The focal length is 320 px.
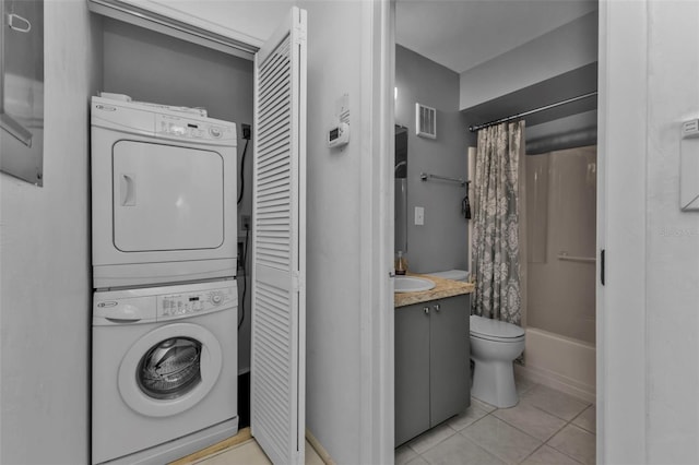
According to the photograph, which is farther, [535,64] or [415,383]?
[535,64]

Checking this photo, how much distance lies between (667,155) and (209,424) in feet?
6.74

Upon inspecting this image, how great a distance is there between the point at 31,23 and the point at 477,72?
278 centimetres

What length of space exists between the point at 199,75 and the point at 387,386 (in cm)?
227

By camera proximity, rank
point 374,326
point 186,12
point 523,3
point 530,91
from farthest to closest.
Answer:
point 530,91 > point 523,3 > point 186,12 > point 374,326

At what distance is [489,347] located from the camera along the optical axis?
205 centimetres

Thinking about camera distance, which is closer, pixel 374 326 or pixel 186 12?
pixel 374 326

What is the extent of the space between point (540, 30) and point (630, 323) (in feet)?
7.49

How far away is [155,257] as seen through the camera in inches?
60.1

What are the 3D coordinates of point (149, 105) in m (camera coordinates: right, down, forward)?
(-0.98, -0.62, 1.54)

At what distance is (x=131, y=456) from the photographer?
1460 mm

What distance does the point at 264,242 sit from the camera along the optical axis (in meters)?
1.61

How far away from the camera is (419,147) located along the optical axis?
2535 mm

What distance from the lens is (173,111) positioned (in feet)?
5.23

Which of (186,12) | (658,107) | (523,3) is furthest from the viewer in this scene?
(523,3)

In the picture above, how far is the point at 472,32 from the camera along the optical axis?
2213 millimetres

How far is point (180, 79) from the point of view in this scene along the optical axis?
83.4 inches

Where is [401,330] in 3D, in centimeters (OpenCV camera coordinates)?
(26, 49, 158)

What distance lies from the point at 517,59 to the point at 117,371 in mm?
3139

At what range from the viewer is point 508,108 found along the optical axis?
2729mm

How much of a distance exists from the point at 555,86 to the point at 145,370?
3.12m

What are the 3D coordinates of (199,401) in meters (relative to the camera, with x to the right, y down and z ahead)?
(-0.76, 0.86, 1.61)

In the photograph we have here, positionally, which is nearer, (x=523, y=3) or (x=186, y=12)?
(x=186, y=12)
